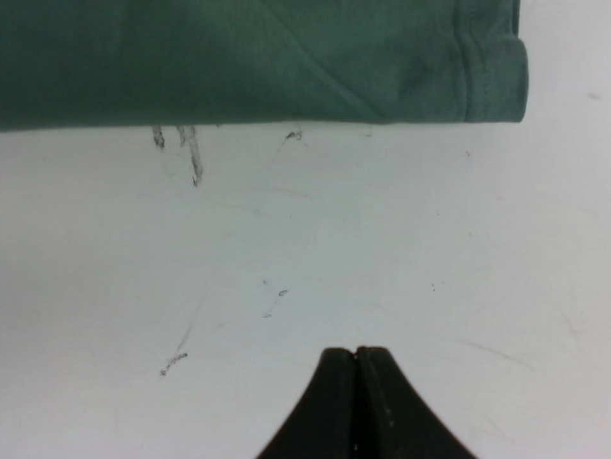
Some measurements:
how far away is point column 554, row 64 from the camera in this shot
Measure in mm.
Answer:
~229 mm
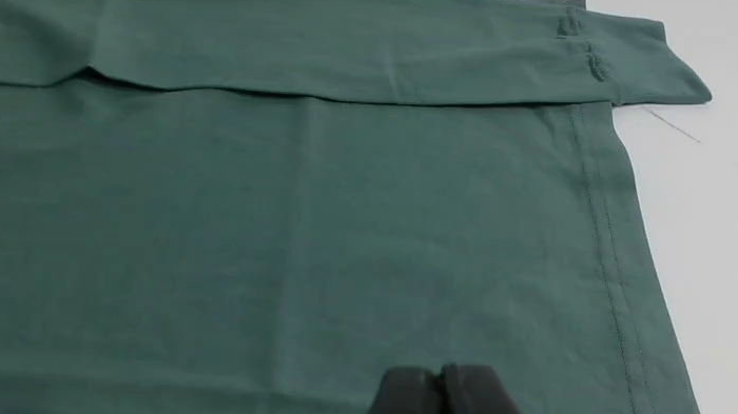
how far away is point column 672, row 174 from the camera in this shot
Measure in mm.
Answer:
~441 mm
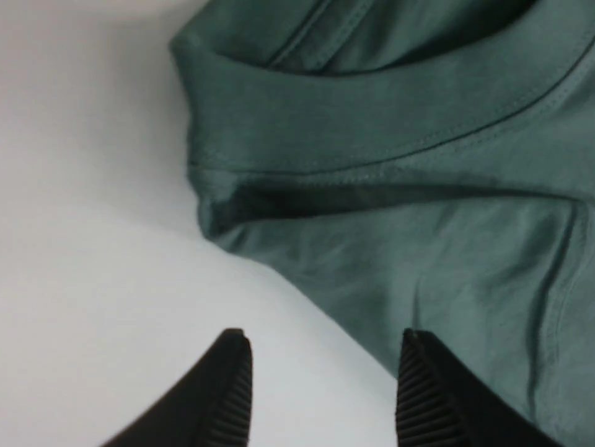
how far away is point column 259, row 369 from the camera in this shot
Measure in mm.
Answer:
~169 mm
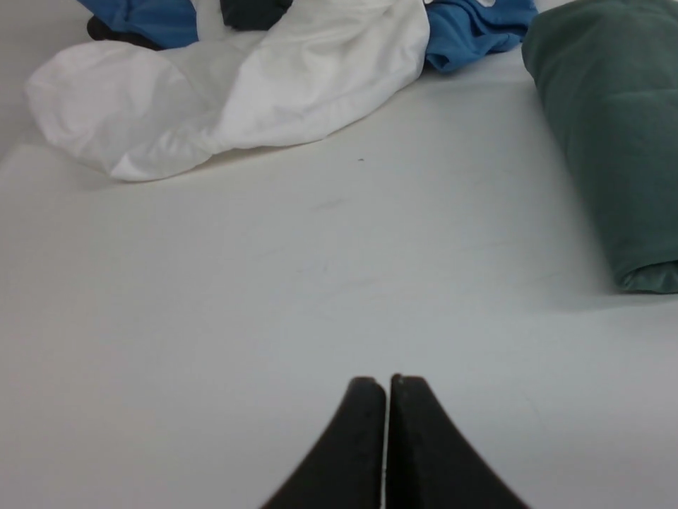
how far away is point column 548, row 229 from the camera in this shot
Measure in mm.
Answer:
~338 mm
